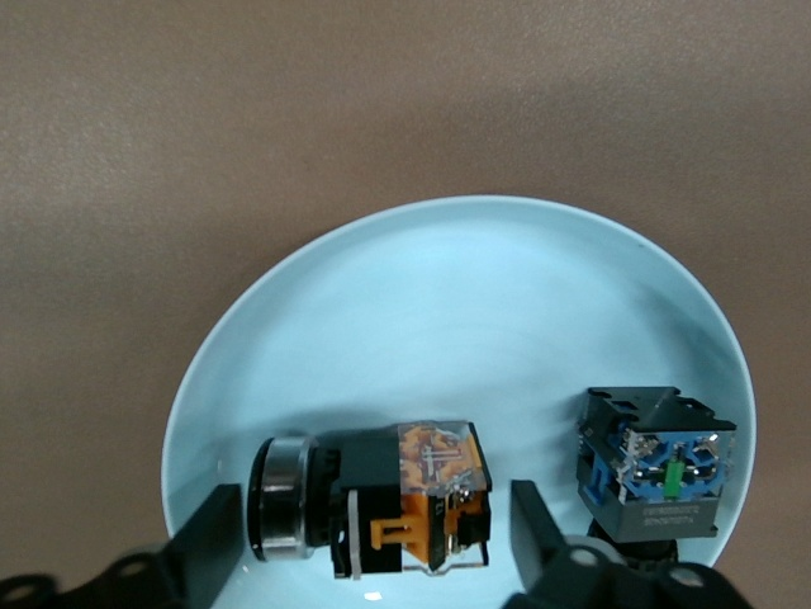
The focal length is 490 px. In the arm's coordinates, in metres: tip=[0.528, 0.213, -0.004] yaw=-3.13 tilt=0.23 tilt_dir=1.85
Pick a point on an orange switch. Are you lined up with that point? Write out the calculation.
Orange switch: at (374, 501)
Where the gripper would land: (378, 495)
Offset right in the image ≈ -0.001 m
Offset up in the image ≈ 0.022 m
Image right, in the arm's axes = (cos(yaw), sin(yaw)) = (cos(-3.13), sin(-3.13)) = (-1.000, -0.012)
Image up, in the arm's axes = (-sin(yaw), cos(yaw)) = (0.012, -1.000)
Move = offset right · image right + offset up · image up = -0.001 · (-1.000, -0.012) + 0.022 · (0.012, -1.000) = (0.001, -0.022) m
Goal = tip + move = (0.528, 0.213) + (0.001, -0.022) = (0.529, 0.191) m
Length of the move = √(0.001² + (-0.022)²) = 0.022 m
Lined up (within 0.02 m)? 0.022 ≥ 0.02, so no
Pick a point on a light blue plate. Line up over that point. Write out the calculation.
Light blue plate: at (431, 292)
Where the gripper would land: (378, 495)
Offset right in the image ≈ 0.019 m
Offset up in the image ≈ 0.069 m
Image right, in the arm's axes = (cos(yaw), sin(yaw)) = (cos(-3.13), sin(-3.13)) = (-1.000, -0.012)
Image up, in the arm's axes = (-sin(yaw), cos(yaw)) = (0.012, -1.000)
Move = offset right · image right + offset up · image up = 0.019 · (-1.000, -0.012) + 0.069 · (0.012, -1.000) = (-0.018, -0.069) m
Goal = tip + move = (0.528, 0.213) + (-0.018, -0.069) = (0.510, 0.144) m
Length of the move = √((-0.018)² + (-0.069)²) = 0.071 m
Lined up before moving (within 0.02 m)? 0.071 ≥ 0.02, so no
